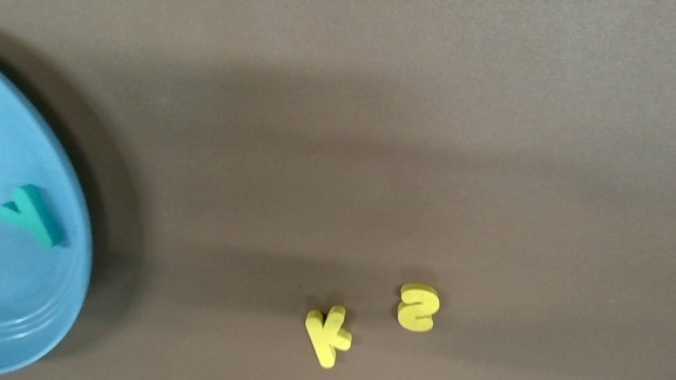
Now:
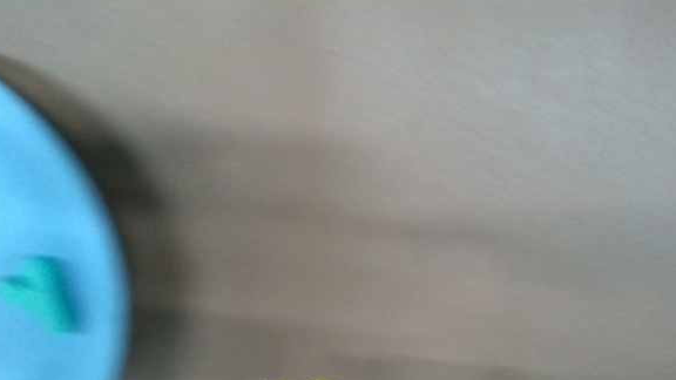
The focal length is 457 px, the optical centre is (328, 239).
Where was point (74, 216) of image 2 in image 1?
[44, 151]
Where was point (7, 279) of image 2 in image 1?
[6, 205]
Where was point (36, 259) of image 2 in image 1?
[23, 188]
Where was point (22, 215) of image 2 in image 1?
[7, 152]
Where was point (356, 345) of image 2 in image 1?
[284, 250]
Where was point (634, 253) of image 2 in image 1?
[518, 159]
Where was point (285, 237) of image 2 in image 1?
[214, 160]
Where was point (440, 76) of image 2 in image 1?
[326, 8]
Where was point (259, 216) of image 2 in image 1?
[191, 143]
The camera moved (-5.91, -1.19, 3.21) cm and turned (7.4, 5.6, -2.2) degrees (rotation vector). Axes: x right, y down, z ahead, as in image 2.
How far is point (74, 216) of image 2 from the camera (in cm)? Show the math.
Match in image 1: (44, 151)
Lens distortion: small
Corrected for the turn = (44, 151) rotated by (-7.4, -5.6, 2.2) degrees = (-13, 195)
Shift in x = -13 - 74 = -87 px
Pixels from centre = -13 - 328 = -341 px
Depth = (focal length · move right - pixels from centre · move ahead) / shift = (457 · (-5.91) - (-341) · 3.21) / (-87) = (-2700.87 - (-1094.61)) / (-87) = -1606.26 / (-87) = 18.5 cm
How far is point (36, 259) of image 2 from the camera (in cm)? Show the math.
Match in image 1: (23, 188)
Lens distortion: small
Corrected for the turn = (23, 188) rotated by (-7.4, -5.6, 2.2) degrees = (-42, 232)
Shift in x = -42 - 36 = -78 px
Pixels from centre = -42 - 328 = -370 px
Depth = (focal length · move right - pixels from centre · move ahead) / shift = (457 · (-5.91) - (-370) · 3.21) / (-78) = (-2700.87 - (-1187.7)) / (-78) = -1513.17 / (-78) = 19.4 cm
